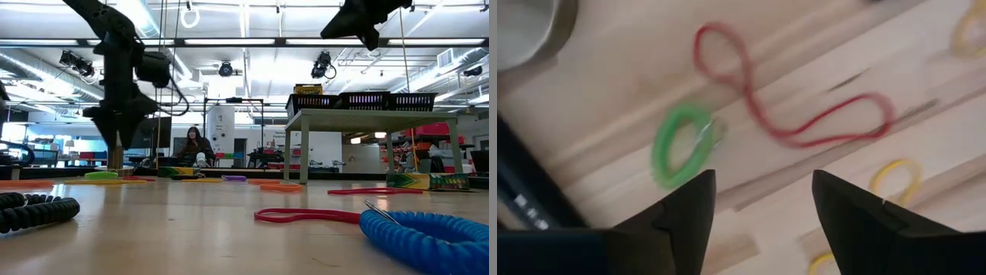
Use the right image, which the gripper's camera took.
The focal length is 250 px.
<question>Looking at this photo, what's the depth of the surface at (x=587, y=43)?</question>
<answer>14.7 cm</answer>
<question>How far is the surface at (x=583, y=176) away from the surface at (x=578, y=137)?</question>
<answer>2.7 cm</answer>
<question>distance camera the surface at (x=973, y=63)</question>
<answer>15.4 cm</answer>
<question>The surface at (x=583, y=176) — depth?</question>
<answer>17.0 cm</answer>
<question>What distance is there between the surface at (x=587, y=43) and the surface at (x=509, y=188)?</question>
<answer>10.5 cm</answer>
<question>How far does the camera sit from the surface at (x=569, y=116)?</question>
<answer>15.9 cm</answer>
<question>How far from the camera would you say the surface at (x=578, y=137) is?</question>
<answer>16.3 cm</answer>
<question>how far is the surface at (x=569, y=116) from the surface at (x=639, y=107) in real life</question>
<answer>4.6 cm</answer>
